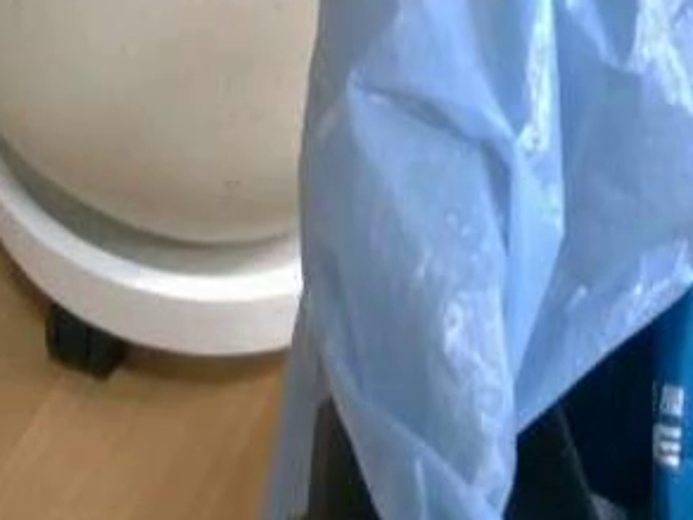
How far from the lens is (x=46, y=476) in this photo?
54.7 centimetres

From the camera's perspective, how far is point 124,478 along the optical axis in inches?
21.68

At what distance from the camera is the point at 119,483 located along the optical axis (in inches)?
21.61

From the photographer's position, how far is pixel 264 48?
39.8 centimetres

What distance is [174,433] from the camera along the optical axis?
0.57 metres

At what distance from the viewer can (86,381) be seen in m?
0.59

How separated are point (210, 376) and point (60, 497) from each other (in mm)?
129

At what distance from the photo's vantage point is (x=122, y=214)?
0.49 metres

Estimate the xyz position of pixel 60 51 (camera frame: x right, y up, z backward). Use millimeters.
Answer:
(-146, 79, -405)

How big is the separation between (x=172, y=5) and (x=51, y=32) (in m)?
0.07

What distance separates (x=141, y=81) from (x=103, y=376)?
0.25 m

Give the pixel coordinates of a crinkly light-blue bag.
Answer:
[558,157]

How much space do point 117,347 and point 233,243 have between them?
0.15 metres

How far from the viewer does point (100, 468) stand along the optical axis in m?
0.55

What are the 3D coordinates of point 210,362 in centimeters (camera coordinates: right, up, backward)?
(-10.8, -6.2, -60.9)
